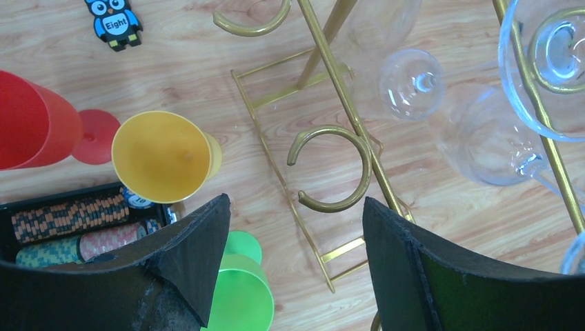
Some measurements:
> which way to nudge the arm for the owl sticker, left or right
Left.
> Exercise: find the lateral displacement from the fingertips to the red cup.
Left 274 millimeters.
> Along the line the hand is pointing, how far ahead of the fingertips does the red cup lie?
153 millimeters.
